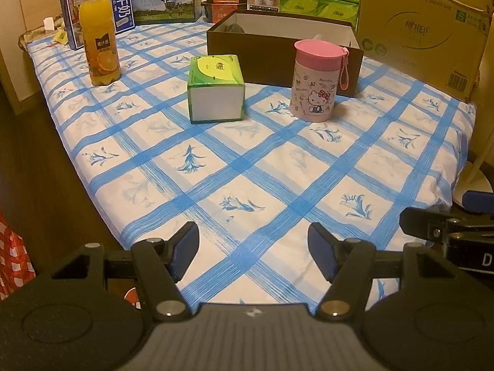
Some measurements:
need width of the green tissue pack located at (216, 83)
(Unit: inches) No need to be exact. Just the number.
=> 4
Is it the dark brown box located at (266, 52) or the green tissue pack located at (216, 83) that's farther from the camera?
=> dark brown box
